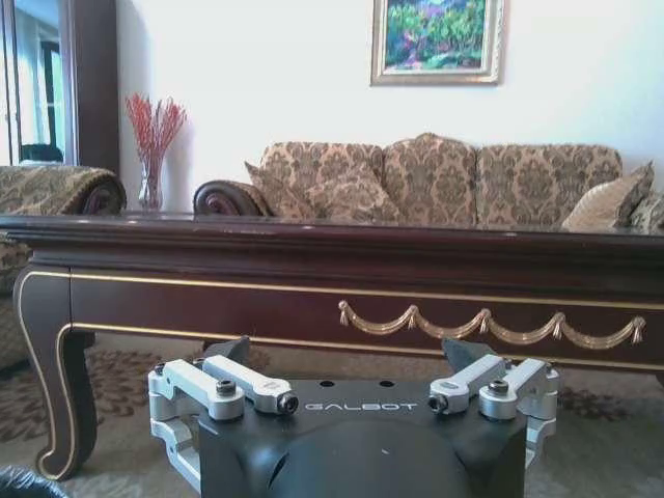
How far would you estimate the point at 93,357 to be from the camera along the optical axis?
1.39 m

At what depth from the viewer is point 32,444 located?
893 millimetres

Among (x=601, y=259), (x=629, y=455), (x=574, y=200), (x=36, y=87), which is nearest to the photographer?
(x=601, y=259)

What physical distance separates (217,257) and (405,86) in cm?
231.0

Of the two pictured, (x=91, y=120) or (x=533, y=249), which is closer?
(x=533, y=249)

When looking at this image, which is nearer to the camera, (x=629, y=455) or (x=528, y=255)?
(x=528, y=255)

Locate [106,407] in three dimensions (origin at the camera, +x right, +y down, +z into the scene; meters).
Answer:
(-0.583, 0.412, 1.066)

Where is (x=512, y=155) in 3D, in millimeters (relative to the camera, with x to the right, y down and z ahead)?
(1037, -542, 2270)

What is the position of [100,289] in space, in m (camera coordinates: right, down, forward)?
(-0.406, 0.069, 0.723)

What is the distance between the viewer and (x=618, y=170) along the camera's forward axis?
7.106 feet

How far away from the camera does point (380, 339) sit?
659mm

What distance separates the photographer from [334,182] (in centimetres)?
228.8

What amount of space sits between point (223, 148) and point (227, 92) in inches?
14.96

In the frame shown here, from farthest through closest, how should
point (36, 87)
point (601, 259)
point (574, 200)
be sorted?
1. point (36, 87)
2. point (574, 200)
3. point (601, 259)

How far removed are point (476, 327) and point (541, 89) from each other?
2418mm

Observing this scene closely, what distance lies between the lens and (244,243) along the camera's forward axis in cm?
65.3

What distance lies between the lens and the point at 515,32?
2.48 m

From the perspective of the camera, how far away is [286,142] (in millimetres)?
2490

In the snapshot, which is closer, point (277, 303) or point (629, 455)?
point (277, 303)

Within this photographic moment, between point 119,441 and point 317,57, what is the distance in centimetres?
248.5

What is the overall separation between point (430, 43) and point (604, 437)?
93.09 inches

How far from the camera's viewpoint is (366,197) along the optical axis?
2.18m

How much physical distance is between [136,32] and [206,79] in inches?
24.61
